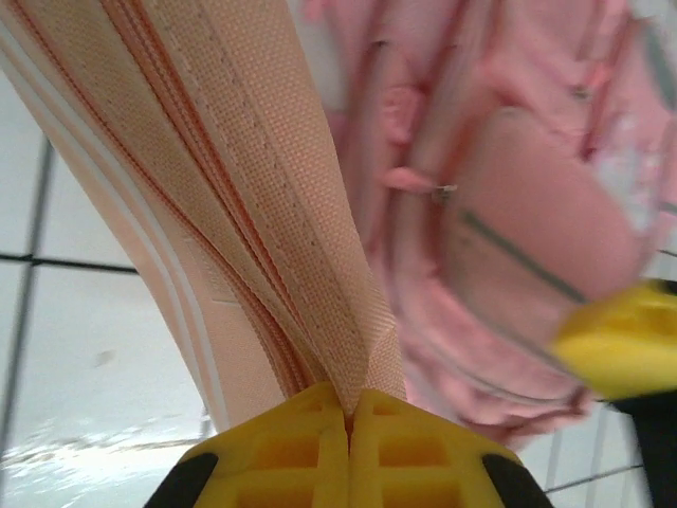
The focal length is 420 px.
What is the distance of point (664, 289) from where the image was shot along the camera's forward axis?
13.4 cm

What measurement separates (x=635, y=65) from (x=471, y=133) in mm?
216

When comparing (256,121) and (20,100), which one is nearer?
(256,121)

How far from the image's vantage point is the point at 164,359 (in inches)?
9.43

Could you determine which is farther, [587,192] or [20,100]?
[587,192]

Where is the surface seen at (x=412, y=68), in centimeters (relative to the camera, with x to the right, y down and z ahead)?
(4.6, -11.4, 25.3)

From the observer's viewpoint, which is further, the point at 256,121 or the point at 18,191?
the point at 18,191

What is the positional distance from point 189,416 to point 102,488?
0.056m

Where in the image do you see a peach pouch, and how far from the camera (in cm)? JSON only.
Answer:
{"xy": [243, 212], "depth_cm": 8.3}

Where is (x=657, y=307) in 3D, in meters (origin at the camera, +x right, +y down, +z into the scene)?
(0.100, 0.016, 0.129)

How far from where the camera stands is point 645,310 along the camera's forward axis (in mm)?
129

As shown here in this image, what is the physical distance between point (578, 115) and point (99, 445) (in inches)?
15.31

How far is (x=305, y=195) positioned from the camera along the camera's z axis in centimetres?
7.9

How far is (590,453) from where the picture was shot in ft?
1.683

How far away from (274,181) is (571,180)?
28.9 cm

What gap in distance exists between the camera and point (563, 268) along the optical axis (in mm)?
293

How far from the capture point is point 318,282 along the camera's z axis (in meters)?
0.082

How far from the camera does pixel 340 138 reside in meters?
0.256
